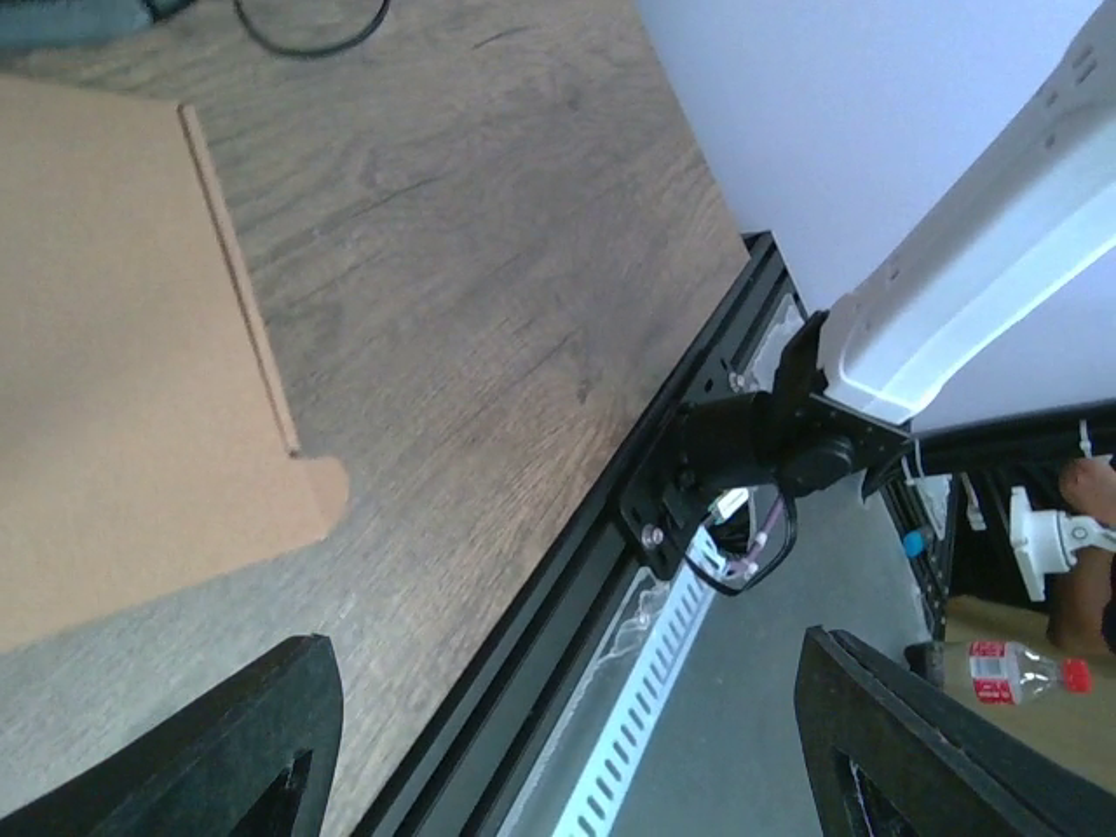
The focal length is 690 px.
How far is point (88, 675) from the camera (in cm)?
21.3
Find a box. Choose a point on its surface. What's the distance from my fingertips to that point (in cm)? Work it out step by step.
Where the fingertips would meet: at (569, 673), depth ≈ 9.5 cm
Box: at (157, 478), depth ≈ 23.2 cm
Ahead = object depth - fingertip depth = 23.2 - 9.5 = 13.7 cm
Right of the fingertips ≈ -14.0 cm
Down from the fingertips ≈ -1.6 cm
Total distance = √(ahead² + right² + down²) = √(13.7² + (-14.0)² + (-1.6)²) = 19.7 cm
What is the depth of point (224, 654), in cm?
24.3
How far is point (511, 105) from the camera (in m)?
0.425
